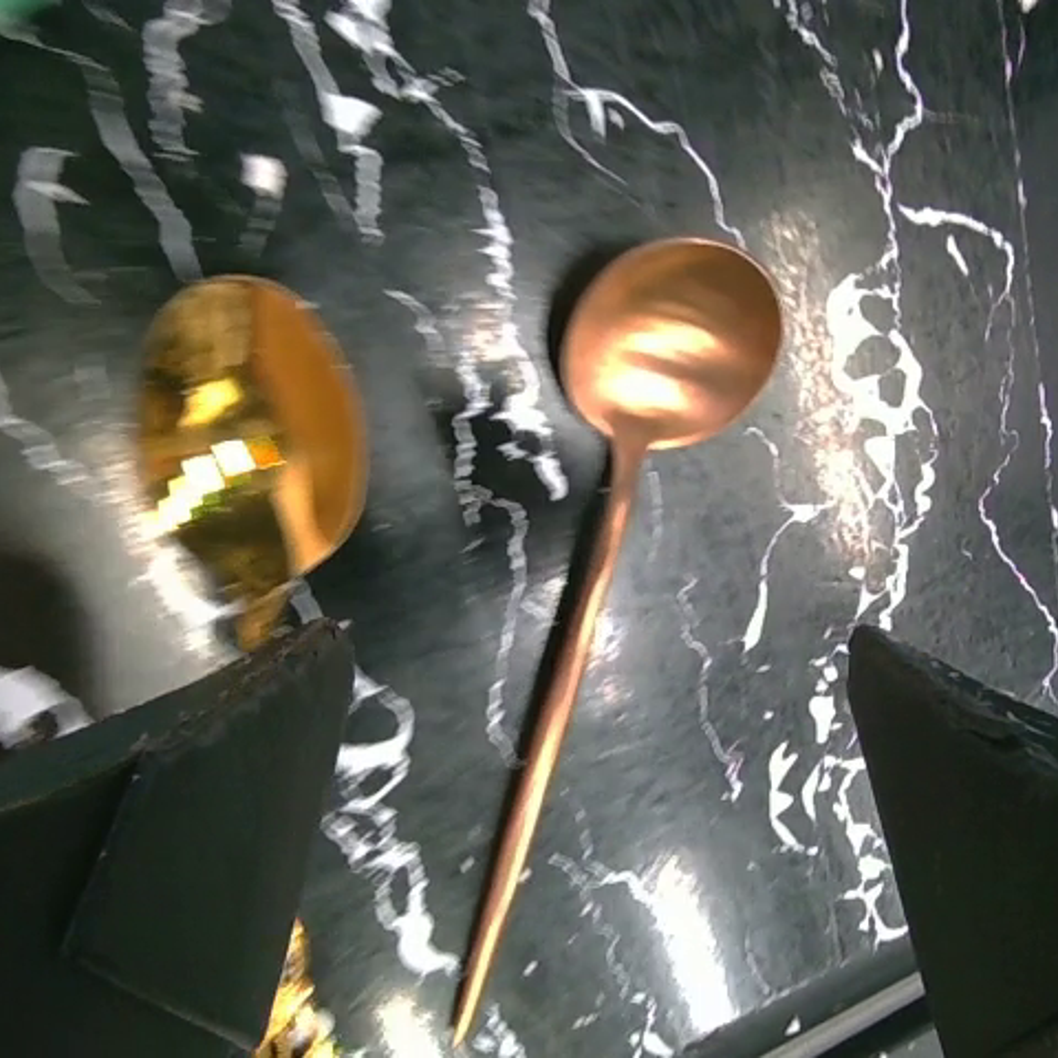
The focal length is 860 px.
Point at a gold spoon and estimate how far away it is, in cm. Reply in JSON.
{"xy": [252, 450], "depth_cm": 15.4}
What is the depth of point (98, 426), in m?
0.17
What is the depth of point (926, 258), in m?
0.22
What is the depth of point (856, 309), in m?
0.22
